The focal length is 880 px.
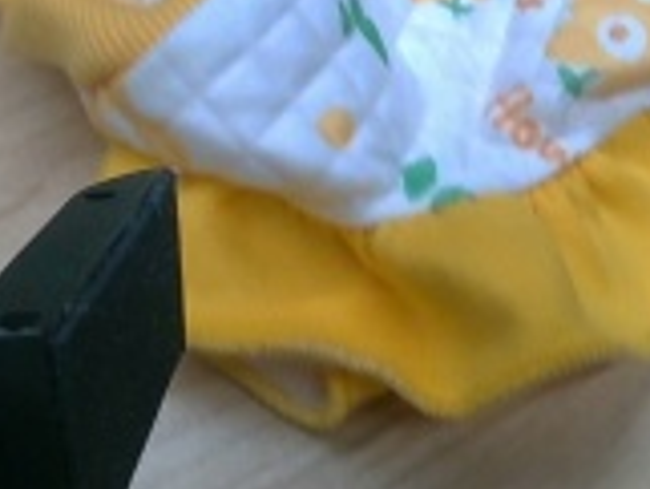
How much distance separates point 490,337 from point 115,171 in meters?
0.071

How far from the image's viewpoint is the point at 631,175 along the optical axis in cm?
15.7

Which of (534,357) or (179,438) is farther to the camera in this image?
(179,438)

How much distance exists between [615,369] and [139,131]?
0.090 metres

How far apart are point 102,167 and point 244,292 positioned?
0.118 feet

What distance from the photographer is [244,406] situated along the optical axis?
5.93 inches

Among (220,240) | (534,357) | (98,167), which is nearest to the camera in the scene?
(534,357)

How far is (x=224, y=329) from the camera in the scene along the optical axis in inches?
5.56

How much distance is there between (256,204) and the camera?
0.484 feet

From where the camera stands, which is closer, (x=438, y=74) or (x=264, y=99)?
(x=264, y=99)

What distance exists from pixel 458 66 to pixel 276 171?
0.047 meters

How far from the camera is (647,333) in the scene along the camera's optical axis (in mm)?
134

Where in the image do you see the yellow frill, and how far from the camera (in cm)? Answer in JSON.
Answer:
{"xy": [458, 284], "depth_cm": 13.0}

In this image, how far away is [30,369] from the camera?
68 millimetres

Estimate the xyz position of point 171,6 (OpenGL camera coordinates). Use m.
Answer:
(-0.024, 0.037, -0.136)

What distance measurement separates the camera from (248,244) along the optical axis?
14.8cm

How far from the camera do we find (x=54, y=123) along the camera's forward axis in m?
0.179

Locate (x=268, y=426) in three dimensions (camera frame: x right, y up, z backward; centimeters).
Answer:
(-0.9, -3.0, -14.9)
